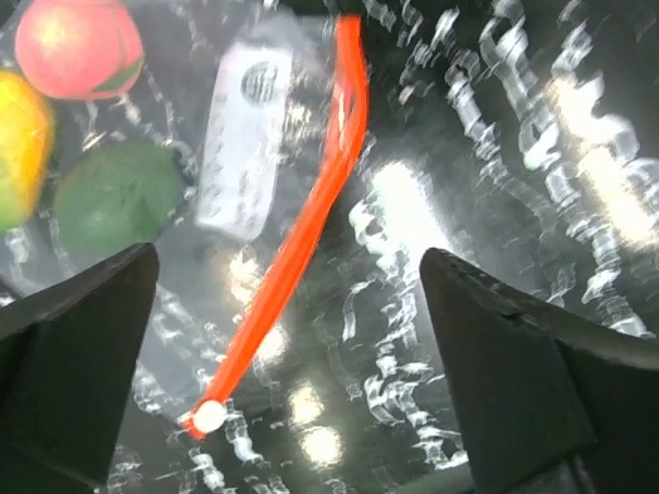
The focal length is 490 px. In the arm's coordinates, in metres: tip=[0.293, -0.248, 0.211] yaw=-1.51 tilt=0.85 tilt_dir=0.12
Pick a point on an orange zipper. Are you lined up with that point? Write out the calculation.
Orange zipper: at (307, 236)
Going straight down, the gripper lands at: (308, 227)
Gap right in the picture ≈ 0.000 m
Gap up in the picture ≈ -0.005 m
Picture right, in the arm's axes = (cos(yaw), sin(yaw)) = (cos(-1.51), sin(-1.51)) = (0.061, -0.998)
Picture up, in the arm's axes = (-sin(yaw), cos(yaw)) = (0.998, 0.061)
Move = gap right × picture right + gap up × picture up = 0.000 × (0.061, -0.998) + (-0.005) × (0.998, 0.061) = (-0.005, 0.000) m
Goal = tip + move = (0.293, -0.248) + (-0.005, 0.000) = (0.288, -0.248) m
Length of the move = √((-0.005)² + 0.000²) = 0.005 m
Lined up (within 0.02 m)? 0.005 < 0.02, so yes
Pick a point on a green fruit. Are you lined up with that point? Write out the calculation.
Green fruit: at (116, 199)
Going straight down, the gripper lands at: (308, 227)
Gap right in the picture ≈ -0.146 m
Gap up in the picture ≈ 0.012 m
Picture right, in the arm's axes = (cos(yaw), sin(yaw)) = (cos(-1.51), sin(-1.51)) = (0.061, -0.998)
Picture up, in the arm's axes = (-sin(yaw), cos(yaw)) = (0.998, 0.061)
Move = gap right × picture right + gap up × picture up = -0.146 × (0.061, -0.998) + 0.012 × (0.998, 0.061) = (0.003, 0.146) m
Goal = tip + move = (0.293, -0.248) + (0.003, 0.146) = (0.296, -0.102) m
Length of the move = √(0.003² + 0.146²) = 0.146 m
Lined up (within 0.02 m)? 0.146 ≥ 0.02, so no
